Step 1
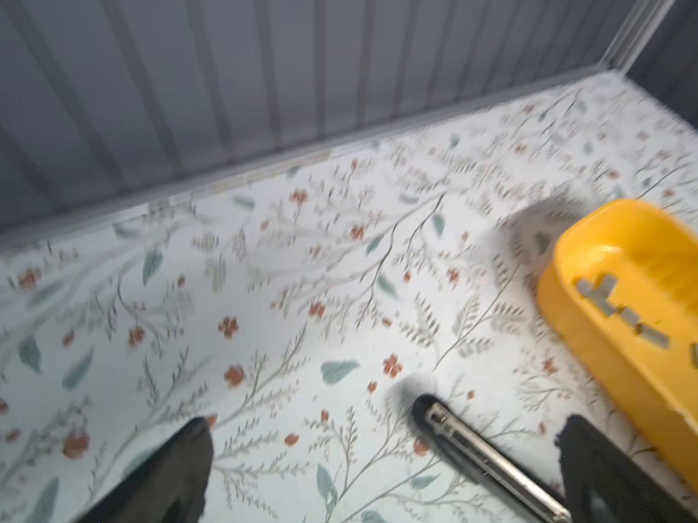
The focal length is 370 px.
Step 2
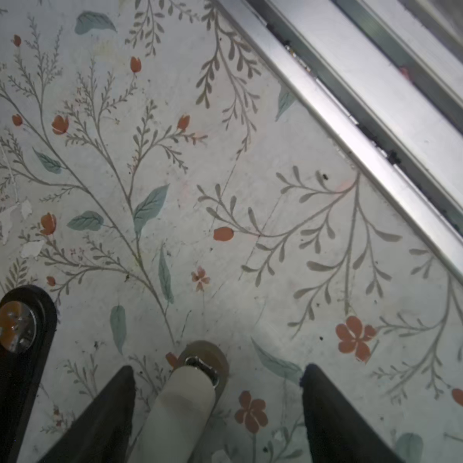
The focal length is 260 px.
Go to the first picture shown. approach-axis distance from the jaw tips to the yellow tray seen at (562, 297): 19.1 cm
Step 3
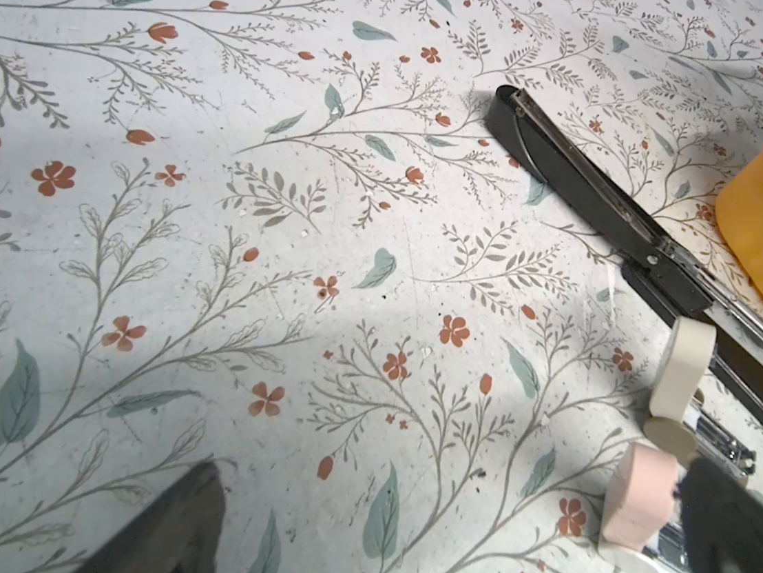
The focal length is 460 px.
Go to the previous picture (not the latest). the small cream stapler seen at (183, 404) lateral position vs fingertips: 1.3 cm left
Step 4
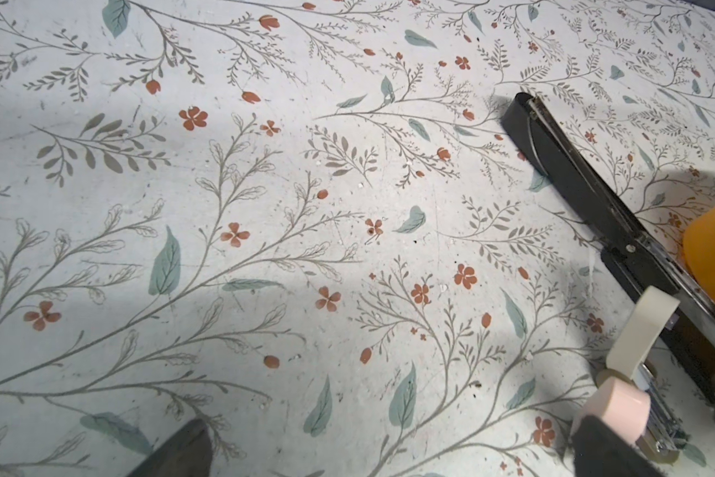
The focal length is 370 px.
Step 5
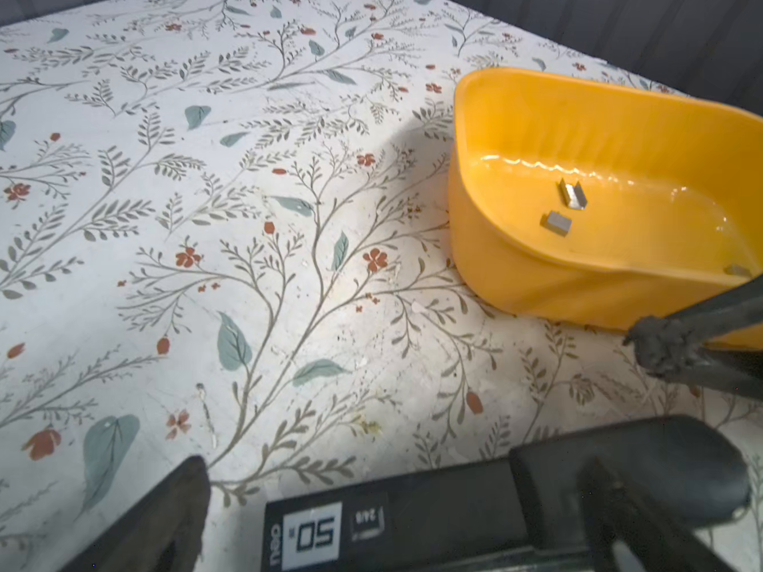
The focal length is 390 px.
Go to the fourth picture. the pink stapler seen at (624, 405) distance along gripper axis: 5.2 cm
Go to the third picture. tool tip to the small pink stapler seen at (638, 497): 10.5 cm
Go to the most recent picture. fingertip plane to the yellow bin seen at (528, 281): 9.9 cm
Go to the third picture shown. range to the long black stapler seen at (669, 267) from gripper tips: 23.5 cm
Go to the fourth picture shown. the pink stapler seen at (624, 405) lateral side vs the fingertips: right
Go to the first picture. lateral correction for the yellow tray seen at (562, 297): right
